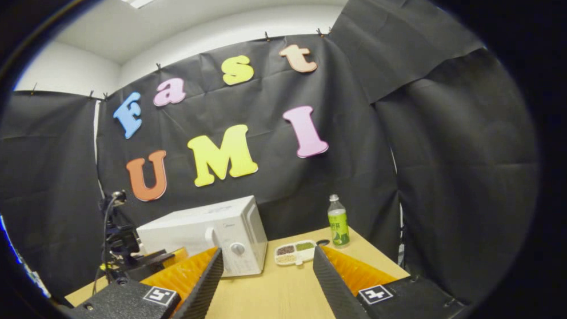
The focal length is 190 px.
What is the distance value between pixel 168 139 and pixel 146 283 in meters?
1.027

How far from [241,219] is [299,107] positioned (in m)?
0.724

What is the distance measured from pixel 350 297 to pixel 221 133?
0.961 metres

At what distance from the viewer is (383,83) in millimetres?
757

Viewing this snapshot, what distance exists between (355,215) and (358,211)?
32 mm

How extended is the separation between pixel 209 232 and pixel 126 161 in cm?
88.6

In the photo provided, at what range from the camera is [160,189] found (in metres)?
0.839

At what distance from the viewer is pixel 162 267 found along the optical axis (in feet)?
0.667

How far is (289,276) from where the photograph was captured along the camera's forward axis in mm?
431

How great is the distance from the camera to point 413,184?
0.747m

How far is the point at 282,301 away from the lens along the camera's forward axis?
1.039 feet

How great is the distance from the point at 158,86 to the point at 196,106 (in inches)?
14.87

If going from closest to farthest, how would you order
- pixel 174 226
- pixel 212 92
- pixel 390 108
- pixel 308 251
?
pixel 174 226
pixel 308 251
pixel 390 108
pixel 212 92

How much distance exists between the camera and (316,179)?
906 mm

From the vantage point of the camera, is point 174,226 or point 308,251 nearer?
point 174,226

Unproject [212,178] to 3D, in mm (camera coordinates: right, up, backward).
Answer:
(-364, -108, -884)

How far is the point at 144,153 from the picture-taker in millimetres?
856

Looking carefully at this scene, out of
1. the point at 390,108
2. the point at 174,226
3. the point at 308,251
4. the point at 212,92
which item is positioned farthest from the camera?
the point at 212,92

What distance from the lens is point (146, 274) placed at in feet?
0.546

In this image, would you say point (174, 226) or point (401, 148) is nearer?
point (174, 226)

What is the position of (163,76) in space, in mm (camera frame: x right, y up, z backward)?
(-772, 671, -922)

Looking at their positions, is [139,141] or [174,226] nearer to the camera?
[174,226]

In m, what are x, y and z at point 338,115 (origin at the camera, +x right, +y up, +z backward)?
(0.305, 0.274, -0.952)
